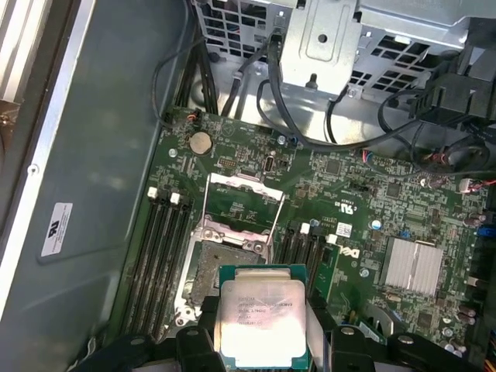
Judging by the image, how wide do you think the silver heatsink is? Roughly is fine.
About 2 in
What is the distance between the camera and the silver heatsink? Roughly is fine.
About 10 in
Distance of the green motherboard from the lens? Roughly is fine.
About 11 in
